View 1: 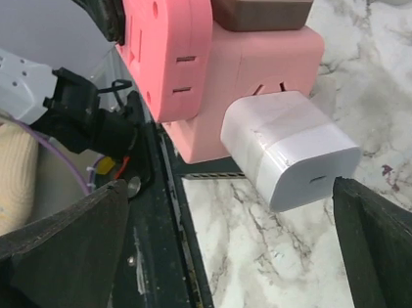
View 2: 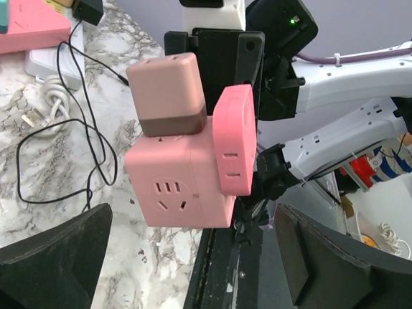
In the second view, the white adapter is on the left.
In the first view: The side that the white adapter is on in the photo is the right.
